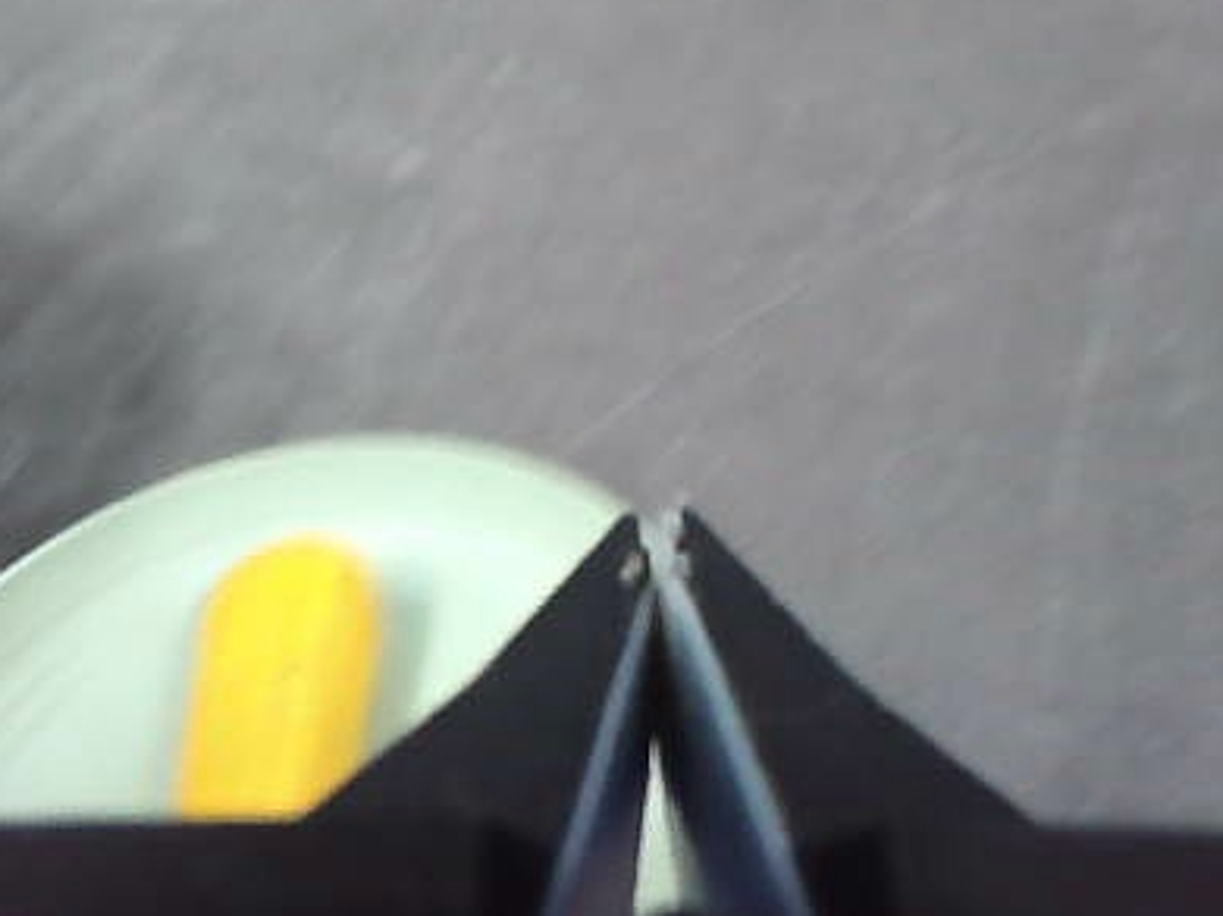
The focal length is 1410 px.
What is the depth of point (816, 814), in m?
0.079
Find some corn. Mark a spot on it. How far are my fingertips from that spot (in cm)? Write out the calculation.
Where the fingertips would meet: at (657, 548), depth ≈ 13.4 cm
Corn: at (280, 672), depth ≈ 31.3 cm
Ahead = object depth − fingertip depth = 31.3 − 13.4 = 17.9 cm
Right of the fingertips ≈ -8.3 cm
Down from the fingertips ≈ 6.2 cm
Total distance = √(ahead² + right² + down²) = √(17.9² + (-8.3)² + 6.2²) = 20.7 cm
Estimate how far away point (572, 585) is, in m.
0.110
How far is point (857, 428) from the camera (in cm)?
43.7
